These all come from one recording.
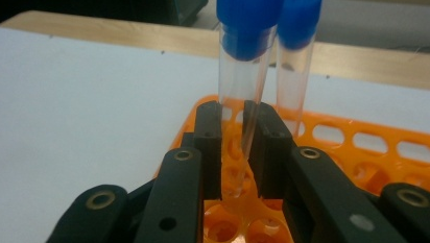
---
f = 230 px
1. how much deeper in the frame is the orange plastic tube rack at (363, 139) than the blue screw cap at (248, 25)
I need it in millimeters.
89 mm
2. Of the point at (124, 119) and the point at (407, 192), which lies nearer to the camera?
the point at (407, 192)
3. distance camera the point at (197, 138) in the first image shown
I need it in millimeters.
75 mm
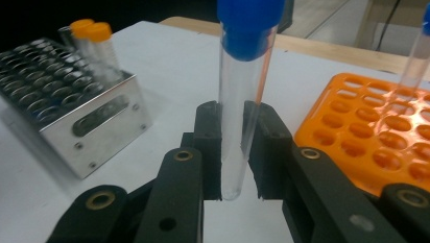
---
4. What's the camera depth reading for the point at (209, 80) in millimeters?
352 mm
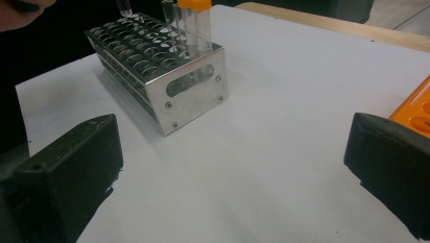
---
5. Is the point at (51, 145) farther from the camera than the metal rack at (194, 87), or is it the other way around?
the metal rack at (194, 87)
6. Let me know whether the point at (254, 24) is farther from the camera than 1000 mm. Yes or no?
no
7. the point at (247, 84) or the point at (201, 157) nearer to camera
the point at (201, 157)
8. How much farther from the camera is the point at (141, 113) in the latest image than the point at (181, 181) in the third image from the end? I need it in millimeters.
251 mm
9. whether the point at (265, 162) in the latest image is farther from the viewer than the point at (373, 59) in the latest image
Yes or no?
no
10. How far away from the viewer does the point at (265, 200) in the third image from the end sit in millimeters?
111 mm
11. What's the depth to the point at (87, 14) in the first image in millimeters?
1083 mm
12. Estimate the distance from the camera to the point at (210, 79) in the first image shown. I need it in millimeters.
253 mm
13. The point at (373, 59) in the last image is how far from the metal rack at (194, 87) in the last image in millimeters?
264 mm
